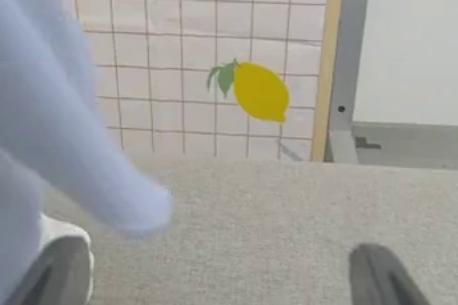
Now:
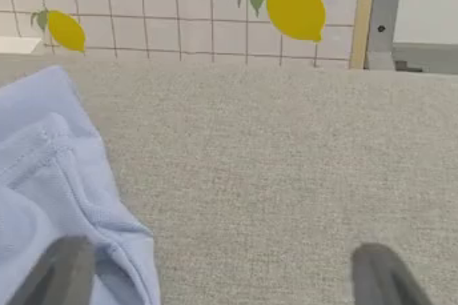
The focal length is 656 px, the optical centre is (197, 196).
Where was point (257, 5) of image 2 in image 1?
[225, 89]
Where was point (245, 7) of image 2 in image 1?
[214, 90]
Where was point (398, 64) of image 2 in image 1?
[358, 141]
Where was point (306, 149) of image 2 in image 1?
[273, 242]
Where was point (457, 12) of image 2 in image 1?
[410, 95]
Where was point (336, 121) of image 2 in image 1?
[299, 215]
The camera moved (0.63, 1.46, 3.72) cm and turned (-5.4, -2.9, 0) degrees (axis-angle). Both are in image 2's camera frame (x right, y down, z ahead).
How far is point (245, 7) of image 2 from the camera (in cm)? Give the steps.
Same point in image 1: (214, 90)
Lens distortion: small
With the camera's turn undone = (214, 90) rotated by (5.4, 2.9, 0) degrees = (248, 25)
Parallax in y = 25 - 7 = 18 px
Pixels from centre = 25 - 196 = -171 px
Depth = (focal length * move down - pixels from centre * move ahead) / parallax = (656 * 1.46 - (-171) * 3.72) / 18 = (957.76 - (-636.12)) / 18 = 1593.88 / 18 = 88.5 cm
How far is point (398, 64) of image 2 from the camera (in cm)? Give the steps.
Same point in image 1: (358, 141)
Lens distortion: small
With the camera's turn undone = (358, 141) rotated by (5.4, 2.9, 0) degrees = (396, 77)
Parallax in y = 77 - 64 = 13 px
Pixels from centre = 77 - 196 = -119 px
Depth = (focal length * move down - pixels from centre * move ahead) / parallax = (656 * 1.46 - (-119) * 3.72) / 13 = (957.76 - (-442.68)) / 13 = 1400.44 / 13 = 107.7 cm
